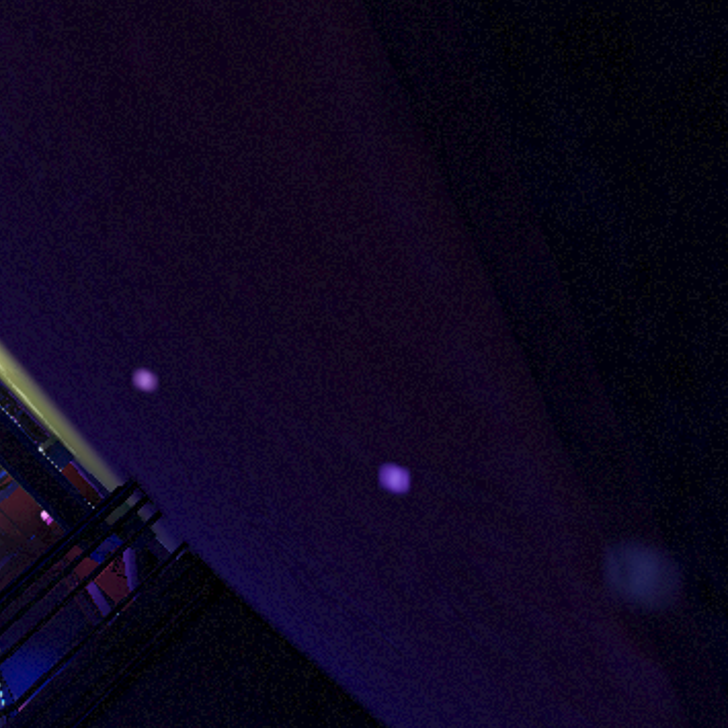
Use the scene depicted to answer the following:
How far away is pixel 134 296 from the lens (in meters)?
1.26

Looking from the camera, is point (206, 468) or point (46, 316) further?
point (46, 316)

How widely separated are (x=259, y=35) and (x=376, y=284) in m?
0.23

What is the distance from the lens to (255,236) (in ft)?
2.44

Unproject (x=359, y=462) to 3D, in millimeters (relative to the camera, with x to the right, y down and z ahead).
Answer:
(-12, 152, 994)

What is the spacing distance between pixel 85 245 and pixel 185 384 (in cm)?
37

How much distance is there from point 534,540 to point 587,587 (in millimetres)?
73

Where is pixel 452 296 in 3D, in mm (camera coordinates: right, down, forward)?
(68, -53, 576)

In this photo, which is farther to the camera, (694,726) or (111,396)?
(111,396)

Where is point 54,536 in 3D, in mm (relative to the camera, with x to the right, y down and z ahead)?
(-19349, 10765, 37530)

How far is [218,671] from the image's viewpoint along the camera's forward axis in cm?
442

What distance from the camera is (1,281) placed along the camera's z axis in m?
2.53

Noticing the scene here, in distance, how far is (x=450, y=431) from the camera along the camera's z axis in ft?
2.41

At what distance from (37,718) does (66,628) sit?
30.1 metres

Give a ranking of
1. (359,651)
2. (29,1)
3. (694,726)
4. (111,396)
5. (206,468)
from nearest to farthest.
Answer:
1. (29,1)
2. (694,726)
3. (206,468)
4. (359,651)
5. (111,396)

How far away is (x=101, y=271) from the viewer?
51.6 inches

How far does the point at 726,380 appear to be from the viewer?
0.69m

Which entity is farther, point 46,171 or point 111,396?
point 111,396

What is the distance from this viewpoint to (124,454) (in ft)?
12.4

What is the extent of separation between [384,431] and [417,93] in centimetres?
47

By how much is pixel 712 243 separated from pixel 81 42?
2.19ft

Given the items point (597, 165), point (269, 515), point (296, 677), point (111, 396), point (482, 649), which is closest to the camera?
point (597, 165)

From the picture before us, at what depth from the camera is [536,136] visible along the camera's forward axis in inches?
19.6
